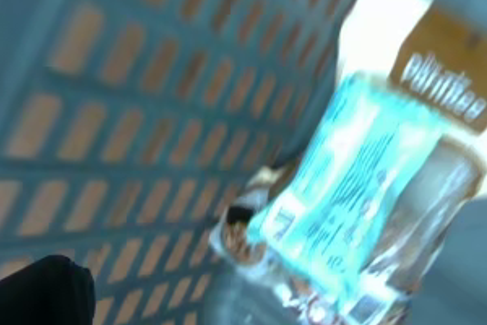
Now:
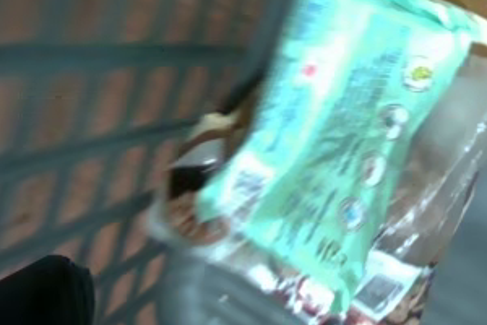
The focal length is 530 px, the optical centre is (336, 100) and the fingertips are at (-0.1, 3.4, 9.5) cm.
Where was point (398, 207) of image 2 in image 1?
[385, 242]
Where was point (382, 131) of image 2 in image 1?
[377, 185]
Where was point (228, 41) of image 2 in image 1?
[284, 121]
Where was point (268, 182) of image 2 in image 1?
[299, 215]
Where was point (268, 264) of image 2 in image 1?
[289, 283]
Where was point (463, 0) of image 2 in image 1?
[438, 106]
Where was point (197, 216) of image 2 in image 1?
[244, 242]
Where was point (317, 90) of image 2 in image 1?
[339, 156]
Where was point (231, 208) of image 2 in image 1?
[271, 233]
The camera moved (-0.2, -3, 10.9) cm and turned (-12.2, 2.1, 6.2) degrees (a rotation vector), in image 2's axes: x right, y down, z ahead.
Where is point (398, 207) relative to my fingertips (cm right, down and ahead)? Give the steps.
Match in image 1: (385, 242)
Lens distortion: small
Corrected for the turn = (385, 242) rotated by (12.2, -2.1, -6.2) degrees = (373, 121)
Shift in y = 121 − 207 = -86 px
Pixels from centre = 121 − 100 = 21 px
Depth = (focal length × move down − pixels from centre × move ahead) / shift = (530 × (-3) − 21 × 10.9) / (-86) = (-1590 − 228.9) / (-86) = -1818.9 / (-86) = 21.2 cm
Right of the camera = (x − centre x) × depth / focal length = (398 − 336) × 21.2 / 530 = 2.5 cm
Down from the camera = (y − centre y) × depth / focal length = (207 − 100) × 21.2 / 530 = 4.3 cm
From the fingertips = (right, down, depth) − fingertips = (2.5, 4.3, 21.2) − (-0.1, 3.4, 9.5) = (2.6, 0.9, 11.7) cm
Between the fingers? no
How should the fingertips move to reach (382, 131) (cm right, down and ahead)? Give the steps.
Match in image 1: (377, 185)
Lens distortion: small
Corrected for the turn = (377, 185) rotated by (12.2, -2.1, -6.2) degrees = (360, 68)
Shift in y = 68 − 131 = -63 px
Pixels from centre = 68 − 100 = -32 px
Depth = (focal length × move down − pixels from centre × move ahead) / shift = (530 × (-3) − (-32) × 10.9) / (-63) = (-1590 − (-348.8)) / (-63) = -1241.2 / (-63) = 19.7 cm
Right of the camera = (x − centre x) × depth / focal length = (382 − 336) × 19.7 / 530 = 1.7 cm
Down from the camera = (y − centre y) × depth / focal length = (131 − 100) × 19.7 / 530 = 1.2 cm
From the fingertips = (right, down, depth) − fingertips = (1.7, 1.2, 19.7) − (-0.1, 3.4, 9.5) = (1.8, -2.2, 10.2) cm
Between the fingers? no
